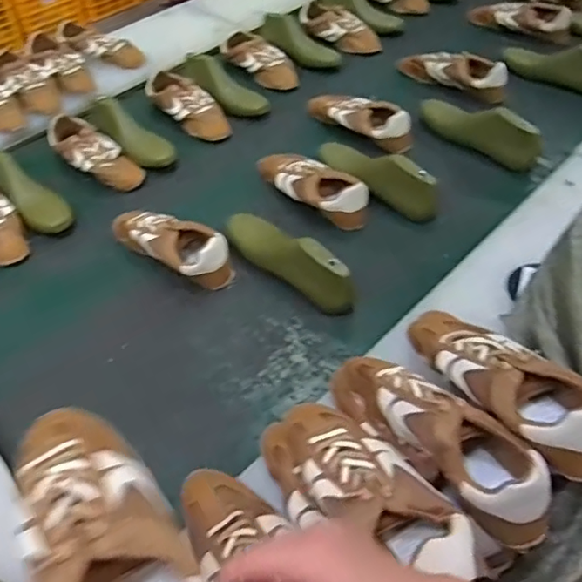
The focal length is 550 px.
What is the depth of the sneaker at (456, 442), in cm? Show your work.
Edges: (345, 361), (547, 530)
Actual size across the line of sight ≈ 27.0 cm
Size in the image = √((547 − 345)² + (530 − 361)²) = 263 px
Depth = focal length × actual size / size in the image = 550 × 27.0 / 263 = 56.5 cm
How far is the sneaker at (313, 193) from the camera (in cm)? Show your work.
Edges: (261, 159), (365, 220)
Actual size across the line of sight ≈ 21.5 cm
Size in the image = √((365 − 261)² + (220 − 159)²) = 121 px
Depth = focal length × actual size / size in the image = 550 × 21.5 / 121 = 97.7 cm
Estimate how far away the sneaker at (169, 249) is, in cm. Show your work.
Edges: (116, 217), (233, 275)
Actual size across the line of sight ≈ 21.5 cm
Size in the image = √((233 − 116)² + (275 − 217)²) = 131 px
Depth = focal length × actual size / size in the image = 550 × 21.5 / 131 = 90.3 cm
